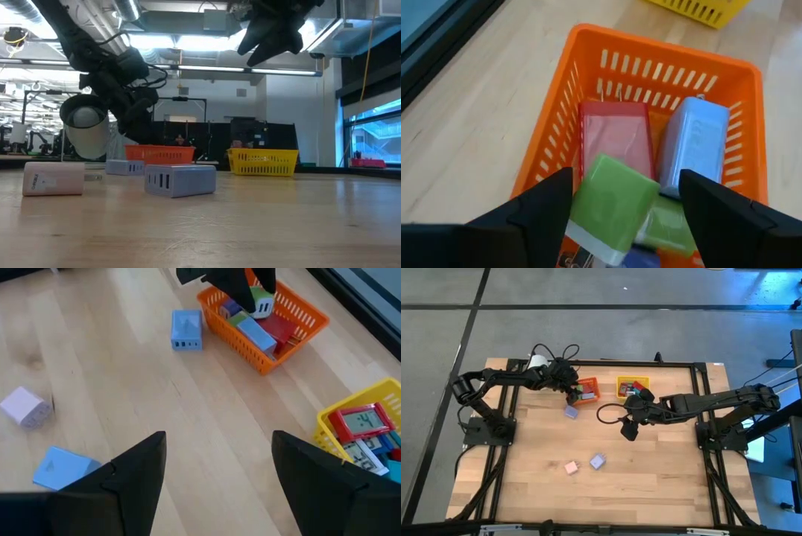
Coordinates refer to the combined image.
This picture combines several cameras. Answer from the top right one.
Before grasping the orange bin at (549, 118), what lateral and vertical alignment move is needed? left: 0.037 m; up: 0.023 m
How far would the fingers have to move in a straight line to touch the green block at (608, 200)? ~0.014 m
How far forward is the orange bin at (549, 118), measured from the fingertips along where the gripper points? ~0.019 m
